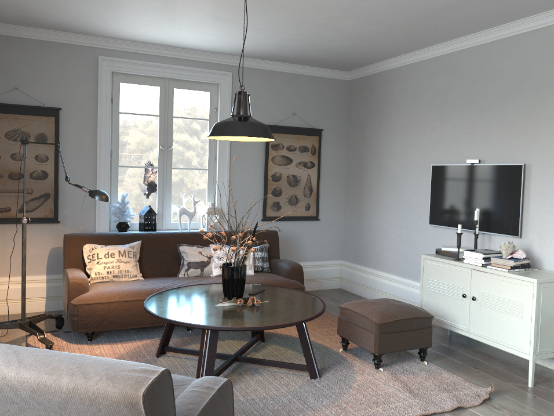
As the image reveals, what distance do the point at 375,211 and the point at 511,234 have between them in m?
1.93

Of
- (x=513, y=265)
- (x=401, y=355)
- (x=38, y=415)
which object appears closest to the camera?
(x=38, y=415)

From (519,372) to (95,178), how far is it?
13.8 feet

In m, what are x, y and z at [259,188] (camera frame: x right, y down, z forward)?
(-0.20, -0.23, 6.06)

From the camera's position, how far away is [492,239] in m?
4.51

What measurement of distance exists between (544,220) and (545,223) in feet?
0.08

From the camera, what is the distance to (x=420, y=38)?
4798 millimetres

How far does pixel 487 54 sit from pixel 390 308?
96.3 inches

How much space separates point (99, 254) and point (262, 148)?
7.63 ft

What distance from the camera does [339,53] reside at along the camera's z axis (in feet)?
17.9

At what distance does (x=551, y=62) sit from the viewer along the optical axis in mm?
3989

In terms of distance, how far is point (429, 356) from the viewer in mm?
4150

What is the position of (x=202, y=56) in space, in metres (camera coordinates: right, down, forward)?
(-0.82, -1.66, 5.62)

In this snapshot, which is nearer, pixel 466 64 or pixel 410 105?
pixel 466 64

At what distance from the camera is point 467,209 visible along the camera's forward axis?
471 cm

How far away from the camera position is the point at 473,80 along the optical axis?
4695 mm

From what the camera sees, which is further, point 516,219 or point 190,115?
point 190,115

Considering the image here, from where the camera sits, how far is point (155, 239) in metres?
4.96

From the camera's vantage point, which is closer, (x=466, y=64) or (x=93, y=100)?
(x=466, y=64)

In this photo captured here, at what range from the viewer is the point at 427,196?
524 cm

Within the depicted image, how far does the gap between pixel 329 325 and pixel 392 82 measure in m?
2.76

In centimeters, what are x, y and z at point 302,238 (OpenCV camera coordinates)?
(31, 37, 636)

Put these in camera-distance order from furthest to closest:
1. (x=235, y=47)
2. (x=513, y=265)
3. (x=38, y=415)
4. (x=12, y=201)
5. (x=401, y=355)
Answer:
(x=235, y=47), (x=12, y=201), (x=401, y=355), (x=513, y=265), (x=38, y=415)
